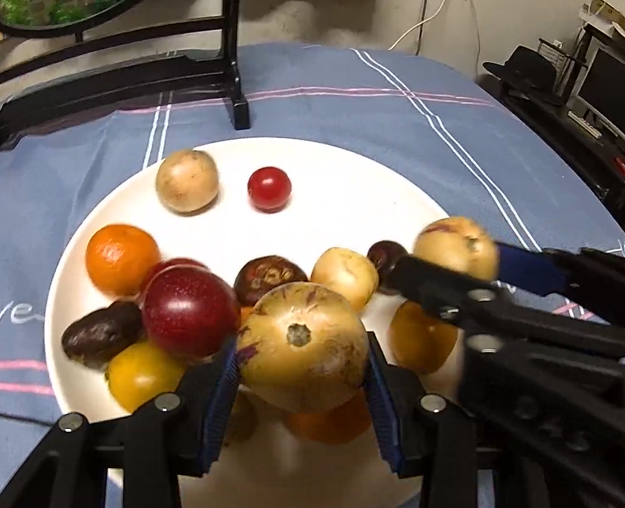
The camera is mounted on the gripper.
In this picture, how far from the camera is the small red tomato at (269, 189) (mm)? about 223mm
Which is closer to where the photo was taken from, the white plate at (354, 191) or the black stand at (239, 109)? the white plate
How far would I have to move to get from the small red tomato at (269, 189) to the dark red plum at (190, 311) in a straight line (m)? about 0.126m
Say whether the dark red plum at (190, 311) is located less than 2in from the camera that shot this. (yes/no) no
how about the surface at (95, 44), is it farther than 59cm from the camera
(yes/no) no
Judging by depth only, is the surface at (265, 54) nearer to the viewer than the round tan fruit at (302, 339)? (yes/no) no
